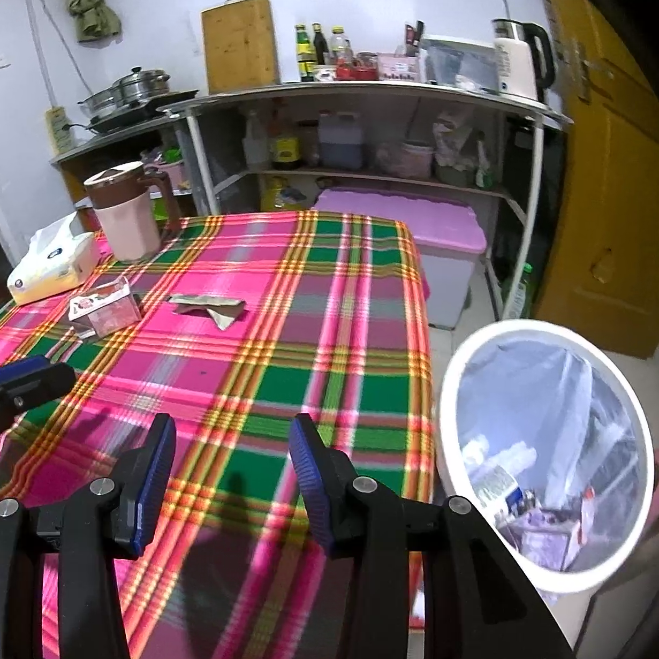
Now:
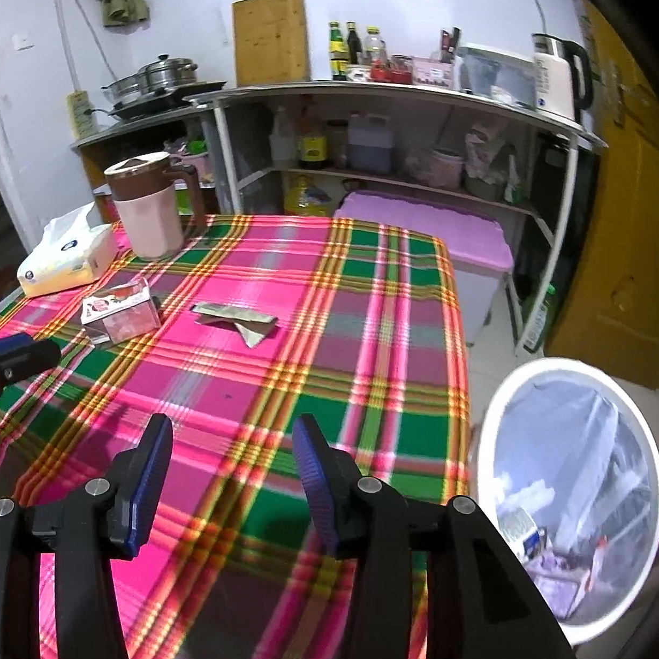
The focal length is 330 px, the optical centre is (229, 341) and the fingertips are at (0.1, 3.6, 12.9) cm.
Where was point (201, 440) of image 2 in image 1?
[179, 411]
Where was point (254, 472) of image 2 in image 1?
[228, 435]
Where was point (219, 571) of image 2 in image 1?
[199, 526]
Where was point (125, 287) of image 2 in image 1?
[107, 286]
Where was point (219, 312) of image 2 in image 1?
[192, 301]
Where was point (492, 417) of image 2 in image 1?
[452, 373]
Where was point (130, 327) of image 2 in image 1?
[113, 321]
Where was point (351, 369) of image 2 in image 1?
[315, 341]
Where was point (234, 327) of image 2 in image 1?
[207, 314]
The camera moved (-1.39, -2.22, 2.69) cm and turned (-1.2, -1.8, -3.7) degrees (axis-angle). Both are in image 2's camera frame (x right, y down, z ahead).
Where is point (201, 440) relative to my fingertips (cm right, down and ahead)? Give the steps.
Match in image 1: (179, 411)
Lens distortion: small
Without the rotation = (179, 411) rotated by (1.2, 1.8, 3.7) degrees = (186, 401)
Disparity in y = 401 - 440 = -39 px
Pixels from centre = 401 - 341 = 60 px
Depth = (focal length · move down - pixels from centre · move ahead) / disparity = (330 · (-2.22) - 60 · 2.69) / (-39) = (-732.6 - 161.4) / (-39) = -894 / (-39) = 22.9 cm
Right of the camera ≈ -2.0 cm
Down from the camera ≈ 7.1 cm
From the fingertips = (right, down, depth) - fingertips = (-2.0, 7.1, 22.9) - (0.1, 3.6, 12.9) = (-2.1, 3.5, 10.0) cm
Would the fingertips close on that exact spot? no
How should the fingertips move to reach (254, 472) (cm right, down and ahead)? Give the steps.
Match in image 1: (228, 435)
Lens distortion: too large to triangulate
Depth by eye ≈ 19.7 cm
Right of the camera ≈ 1.6 cm
Down from the camera ≈ 8.3 cm
From the fingertips = (right, down, depth) - fingertips = (1.6, 8.3, 19.7) - (0.1, 3.6, 12.9) = (1.5, 4.7, 6.8) cm
Would the fingertips close on that exact spot? no
